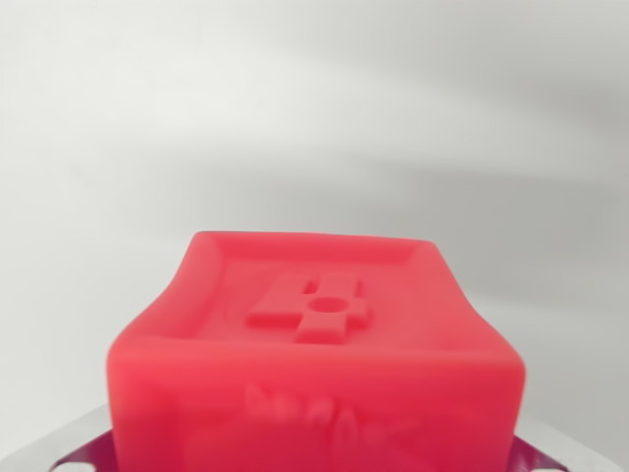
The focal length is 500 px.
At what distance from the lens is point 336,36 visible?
7.59 inches

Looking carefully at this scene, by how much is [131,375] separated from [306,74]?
155 mm

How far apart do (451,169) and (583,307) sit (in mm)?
89

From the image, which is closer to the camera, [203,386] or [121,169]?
[203,386]

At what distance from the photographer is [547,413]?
0.792 feet

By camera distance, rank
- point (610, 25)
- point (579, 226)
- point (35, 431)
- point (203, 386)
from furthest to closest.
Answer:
1. point (35, 431)
2. point (579, 226)
3. point (610, 25)
4. point (203, 386)

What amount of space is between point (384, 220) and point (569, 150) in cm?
8.0

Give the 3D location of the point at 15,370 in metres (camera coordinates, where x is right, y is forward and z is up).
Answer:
(-0.144, 0.236, -0.062)

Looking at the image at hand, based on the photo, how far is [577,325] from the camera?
0.228m

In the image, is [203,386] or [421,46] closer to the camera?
[203,386]

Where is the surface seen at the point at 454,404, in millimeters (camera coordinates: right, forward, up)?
(19, 71, -24)

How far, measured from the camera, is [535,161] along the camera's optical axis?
0.676 feet

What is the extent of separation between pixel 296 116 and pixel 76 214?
0.103m

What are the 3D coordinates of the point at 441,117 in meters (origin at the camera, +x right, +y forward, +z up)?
(0.048, 0.201, 0.048)

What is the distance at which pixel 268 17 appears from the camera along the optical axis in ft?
0.627

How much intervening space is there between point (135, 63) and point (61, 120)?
39mm

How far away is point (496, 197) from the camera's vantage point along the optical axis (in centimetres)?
21.1

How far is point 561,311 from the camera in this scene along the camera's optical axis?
226 millimetres

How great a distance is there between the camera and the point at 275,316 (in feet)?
0.264

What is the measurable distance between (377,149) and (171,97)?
0.281 ft

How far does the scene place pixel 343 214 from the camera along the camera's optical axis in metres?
0.213

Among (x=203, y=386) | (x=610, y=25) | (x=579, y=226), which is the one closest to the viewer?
(x=203, y=386)

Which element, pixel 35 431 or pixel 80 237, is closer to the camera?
pixel 80 237
